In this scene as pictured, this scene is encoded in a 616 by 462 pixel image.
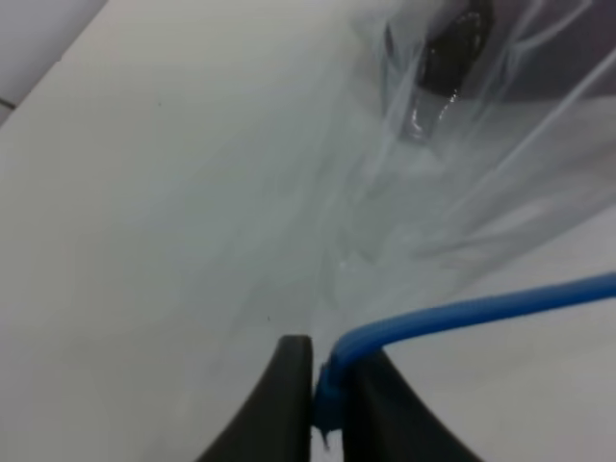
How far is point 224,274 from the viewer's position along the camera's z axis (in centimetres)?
25.4

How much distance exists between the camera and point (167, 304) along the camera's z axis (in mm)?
258

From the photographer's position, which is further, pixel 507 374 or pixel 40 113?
pixel 40 113

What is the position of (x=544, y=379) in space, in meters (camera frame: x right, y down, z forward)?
(0.085, 0.054, 0.211)

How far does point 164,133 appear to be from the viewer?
10.98 inches

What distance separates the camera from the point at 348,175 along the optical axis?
25.5cm

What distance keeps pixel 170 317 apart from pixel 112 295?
0.032 m

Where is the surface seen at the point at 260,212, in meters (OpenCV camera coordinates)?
(-0.020, -0.007, 0.256)

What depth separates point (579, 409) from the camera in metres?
0.206

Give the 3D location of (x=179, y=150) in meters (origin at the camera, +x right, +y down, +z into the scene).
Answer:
(-0.059, -0.036, 0.273)

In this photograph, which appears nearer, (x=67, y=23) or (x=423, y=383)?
(x=423, y=383)

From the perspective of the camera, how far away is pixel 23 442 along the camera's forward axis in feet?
0.896

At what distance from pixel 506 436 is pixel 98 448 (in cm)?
17.3

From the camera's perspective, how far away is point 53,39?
31.1 cm

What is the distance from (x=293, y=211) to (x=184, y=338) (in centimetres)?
7.2

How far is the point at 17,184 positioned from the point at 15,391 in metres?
0.103

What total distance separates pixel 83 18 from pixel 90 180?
91 millimetres

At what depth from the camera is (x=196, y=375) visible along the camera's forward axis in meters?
0.250

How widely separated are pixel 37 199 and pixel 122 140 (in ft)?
0.179

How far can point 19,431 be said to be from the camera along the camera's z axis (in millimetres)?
274
